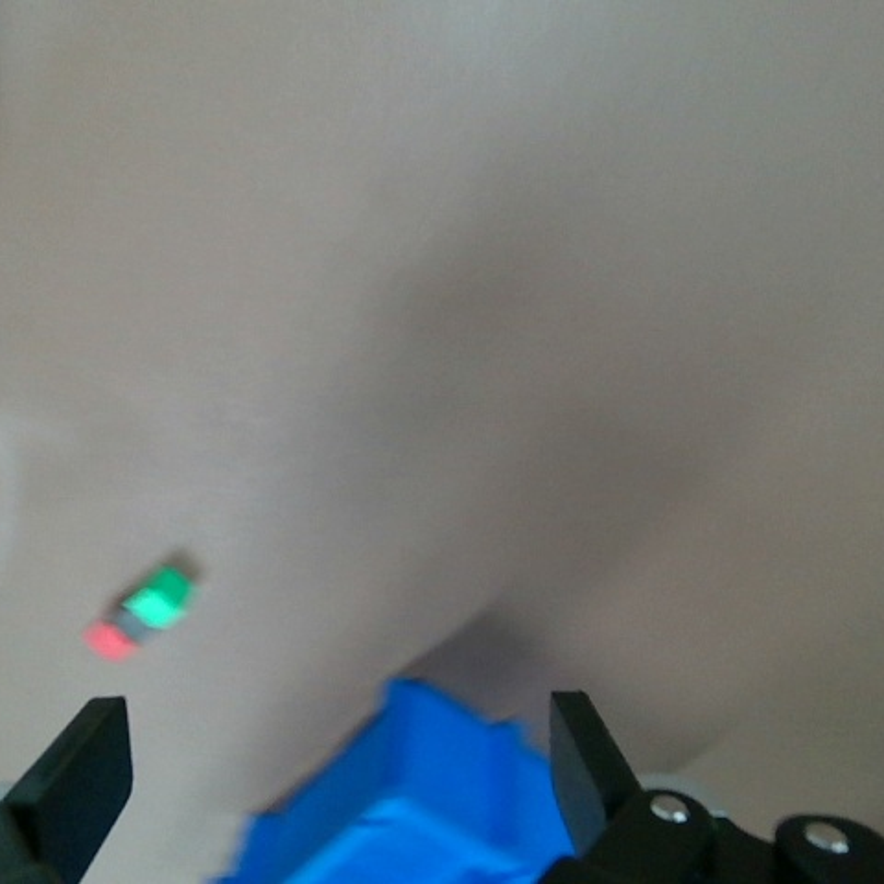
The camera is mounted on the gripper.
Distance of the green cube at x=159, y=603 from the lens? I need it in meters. 0.632 m
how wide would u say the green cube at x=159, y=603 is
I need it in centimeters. 5.5 cm
